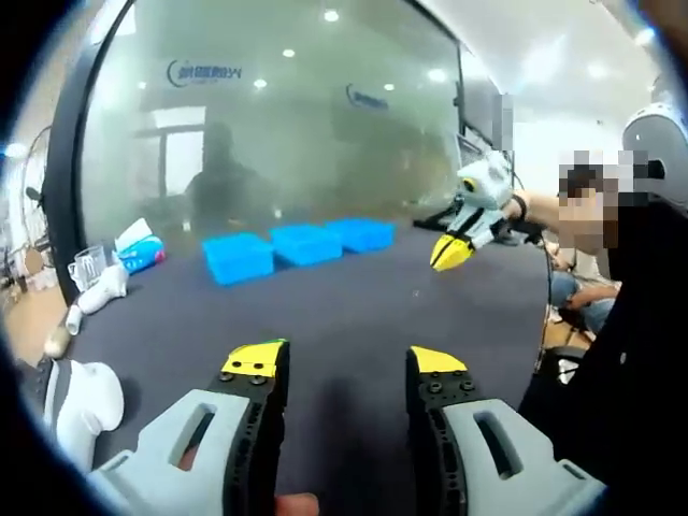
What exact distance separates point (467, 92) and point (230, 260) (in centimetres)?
91.1

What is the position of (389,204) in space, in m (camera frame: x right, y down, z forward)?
(0.172, -0.206, 1.005)

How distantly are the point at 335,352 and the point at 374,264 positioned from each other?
0.270 meters

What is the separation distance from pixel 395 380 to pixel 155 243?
1.863 ft

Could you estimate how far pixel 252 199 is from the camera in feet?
2.040

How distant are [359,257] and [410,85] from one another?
3.211ft

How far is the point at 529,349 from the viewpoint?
0.186 metres

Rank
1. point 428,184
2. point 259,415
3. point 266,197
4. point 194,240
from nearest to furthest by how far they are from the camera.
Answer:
point 259,415 < point 194,240 < point 266,197 < point 428,184

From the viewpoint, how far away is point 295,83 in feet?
1.928

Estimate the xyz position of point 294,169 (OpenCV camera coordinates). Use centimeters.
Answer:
(-18.4, -26.0, 68.3)

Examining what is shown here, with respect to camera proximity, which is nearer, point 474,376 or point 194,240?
point 474,376

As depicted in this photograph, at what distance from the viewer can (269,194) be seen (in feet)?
2.141

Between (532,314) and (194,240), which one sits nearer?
(532,314)

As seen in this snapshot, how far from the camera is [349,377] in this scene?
18.2 cm

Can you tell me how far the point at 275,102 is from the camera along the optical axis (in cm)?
57.4

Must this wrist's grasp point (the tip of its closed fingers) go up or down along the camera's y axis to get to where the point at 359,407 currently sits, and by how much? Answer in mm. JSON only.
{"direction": "down", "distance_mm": 74}

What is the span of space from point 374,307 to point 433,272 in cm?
18.3

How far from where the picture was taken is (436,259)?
32.8cm

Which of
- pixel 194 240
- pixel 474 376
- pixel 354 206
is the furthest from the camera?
pixel 354 206

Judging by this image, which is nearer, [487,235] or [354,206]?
[487,235]

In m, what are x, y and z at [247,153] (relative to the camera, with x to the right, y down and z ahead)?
(-0.302, -0.284, 0.573)

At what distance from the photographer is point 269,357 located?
8.7cm

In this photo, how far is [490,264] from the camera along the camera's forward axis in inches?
18.15

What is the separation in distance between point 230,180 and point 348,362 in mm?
586

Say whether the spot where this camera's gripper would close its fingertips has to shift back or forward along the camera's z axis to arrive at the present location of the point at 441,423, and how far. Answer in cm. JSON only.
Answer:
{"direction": "back", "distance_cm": 7.4}

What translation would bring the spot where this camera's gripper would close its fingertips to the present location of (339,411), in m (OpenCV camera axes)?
(-0.007, 0.075, 0.021)

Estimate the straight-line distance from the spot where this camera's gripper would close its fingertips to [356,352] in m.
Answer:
0.107
